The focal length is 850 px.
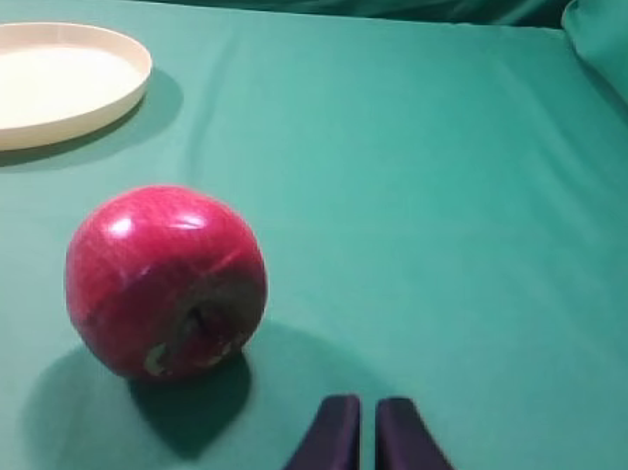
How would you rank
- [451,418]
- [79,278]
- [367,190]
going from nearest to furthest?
[79,278] → [451,418] → [367,190]

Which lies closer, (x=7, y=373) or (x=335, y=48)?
(x=7, y=373)

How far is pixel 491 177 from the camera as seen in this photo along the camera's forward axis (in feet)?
1.598

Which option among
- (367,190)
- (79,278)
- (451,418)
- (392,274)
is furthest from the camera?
(367,190)

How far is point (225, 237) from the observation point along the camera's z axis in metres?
0.270

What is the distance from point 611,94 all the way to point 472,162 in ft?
0.539

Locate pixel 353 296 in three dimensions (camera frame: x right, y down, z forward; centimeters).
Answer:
(1.8, 2.8, 38.3)

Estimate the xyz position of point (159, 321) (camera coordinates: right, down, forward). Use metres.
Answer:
(-0.047, 0.027, 0.261)

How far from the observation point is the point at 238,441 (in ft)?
0.996

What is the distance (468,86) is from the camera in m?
0.602

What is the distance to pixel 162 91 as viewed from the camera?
1.814ft

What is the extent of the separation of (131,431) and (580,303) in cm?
20.8

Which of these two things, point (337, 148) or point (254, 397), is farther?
point (337, 148)

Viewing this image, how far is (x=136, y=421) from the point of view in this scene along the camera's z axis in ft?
1.015

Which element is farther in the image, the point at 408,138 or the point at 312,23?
the point at 312,23

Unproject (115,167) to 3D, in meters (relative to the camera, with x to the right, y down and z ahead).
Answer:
(-0.106, -0.036, 0.469)

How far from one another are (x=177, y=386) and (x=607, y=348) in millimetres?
181

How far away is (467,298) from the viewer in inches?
15.21

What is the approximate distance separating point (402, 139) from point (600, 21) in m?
0.214

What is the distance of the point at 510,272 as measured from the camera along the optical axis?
15.96 inches

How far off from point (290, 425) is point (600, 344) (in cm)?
14.3

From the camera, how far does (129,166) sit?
472mm

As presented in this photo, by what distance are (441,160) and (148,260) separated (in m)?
0.279
